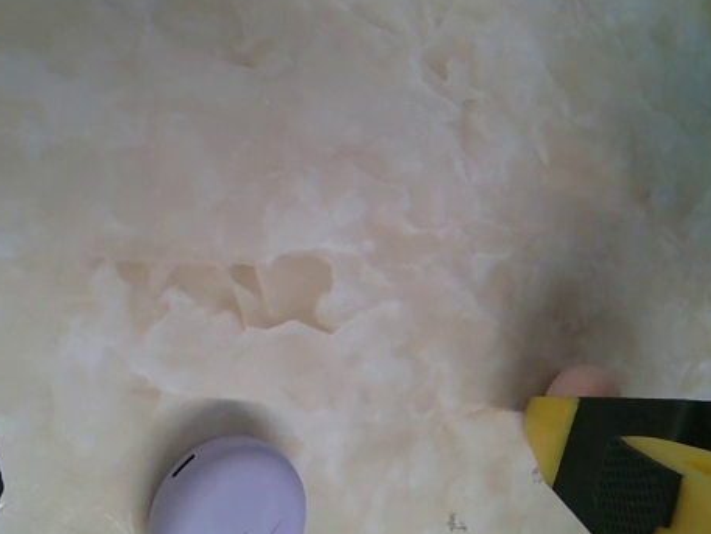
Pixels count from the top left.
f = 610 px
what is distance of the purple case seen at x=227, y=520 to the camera Close to 17.7 centimetres.
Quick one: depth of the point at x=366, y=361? Close to 23.0 centimetres.
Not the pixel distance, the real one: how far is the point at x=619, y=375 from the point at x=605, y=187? 9.6 centimetres
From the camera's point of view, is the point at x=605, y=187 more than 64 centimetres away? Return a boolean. False
